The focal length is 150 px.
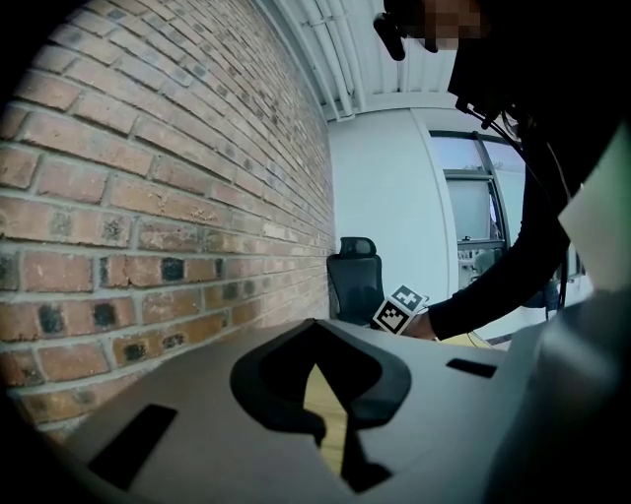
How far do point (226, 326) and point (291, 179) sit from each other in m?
0.60

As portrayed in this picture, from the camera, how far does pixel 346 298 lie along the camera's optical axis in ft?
3.45

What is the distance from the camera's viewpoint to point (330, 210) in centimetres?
131.2

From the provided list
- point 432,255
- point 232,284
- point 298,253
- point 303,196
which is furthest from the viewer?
point 432,255

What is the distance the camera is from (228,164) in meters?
0.31

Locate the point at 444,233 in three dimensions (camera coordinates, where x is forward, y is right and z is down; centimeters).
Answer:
(110.6, 120.4, -13.2)

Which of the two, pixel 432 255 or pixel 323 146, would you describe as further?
pixel 323 146

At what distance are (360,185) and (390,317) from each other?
1.42m

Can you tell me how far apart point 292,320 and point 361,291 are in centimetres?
70.9

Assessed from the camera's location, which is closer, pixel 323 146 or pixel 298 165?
pixel 298 165

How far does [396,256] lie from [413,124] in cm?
155.8

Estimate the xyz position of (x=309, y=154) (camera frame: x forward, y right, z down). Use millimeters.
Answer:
(861, -25, -605)

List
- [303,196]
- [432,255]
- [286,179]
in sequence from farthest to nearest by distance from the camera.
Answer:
[432,255]
[303,196]
[286,179]

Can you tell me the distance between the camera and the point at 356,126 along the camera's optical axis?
145.2 centimetres

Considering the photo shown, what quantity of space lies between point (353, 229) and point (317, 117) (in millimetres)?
1143

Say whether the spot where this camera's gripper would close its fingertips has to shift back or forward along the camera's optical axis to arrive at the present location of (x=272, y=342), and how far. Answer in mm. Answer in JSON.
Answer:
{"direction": "back", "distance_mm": 36}

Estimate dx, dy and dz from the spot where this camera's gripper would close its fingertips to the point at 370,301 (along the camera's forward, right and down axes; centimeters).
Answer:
(99.7, 44.8, 37.6)

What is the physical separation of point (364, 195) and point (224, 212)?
136.4 centimetres

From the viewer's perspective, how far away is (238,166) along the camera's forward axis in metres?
0.34

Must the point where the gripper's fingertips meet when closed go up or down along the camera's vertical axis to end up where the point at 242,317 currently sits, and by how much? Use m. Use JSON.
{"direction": "down", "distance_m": 0.124}

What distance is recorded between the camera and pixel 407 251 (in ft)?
4.00

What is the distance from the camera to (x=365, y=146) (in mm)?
1406

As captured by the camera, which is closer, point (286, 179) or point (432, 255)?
point (286, 179)

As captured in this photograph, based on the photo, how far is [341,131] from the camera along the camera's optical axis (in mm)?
1513

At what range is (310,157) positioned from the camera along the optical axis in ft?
2.84

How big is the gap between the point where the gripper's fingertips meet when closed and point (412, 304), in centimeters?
22.9

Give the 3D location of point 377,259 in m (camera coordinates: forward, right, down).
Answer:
(1.240, 0.560, 0.099)
